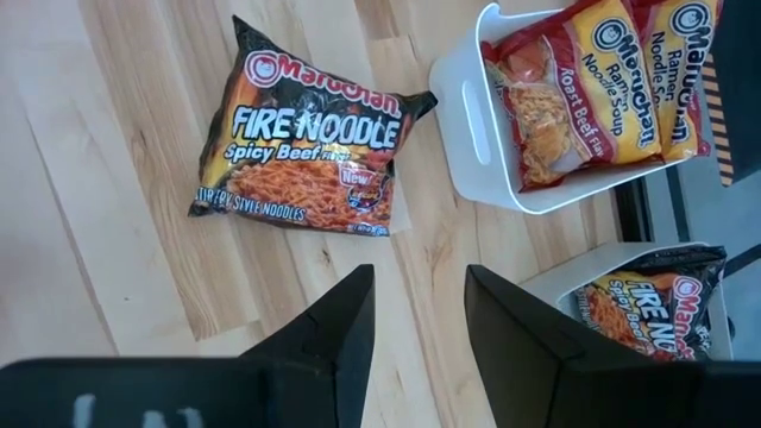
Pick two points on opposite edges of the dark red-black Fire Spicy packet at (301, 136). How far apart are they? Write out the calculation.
Physical size ≈ 11.4 cm
Edge pixels: (215, 116), (392, 158)
Size in pixels = √((392 − 215)² + (158 − 116)²) = 182 px
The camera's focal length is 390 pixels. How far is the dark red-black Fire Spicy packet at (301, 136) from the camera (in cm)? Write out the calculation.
Distance from the camera = focal length × physical size ÷ size in pixels = 390 × 11.4 ÷ 182 = 24.4 cm
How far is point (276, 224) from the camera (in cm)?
25.8
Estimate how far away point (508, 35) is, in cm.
30.3
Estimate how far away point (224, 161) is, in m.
0.230
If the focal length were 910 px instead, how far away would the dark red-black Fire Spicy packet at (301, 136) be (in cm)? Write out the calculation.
Distance from the camera = focal length × physical size ÷ size in pixels = 910 × 11.4 ÷ 182 = 57.0 cm
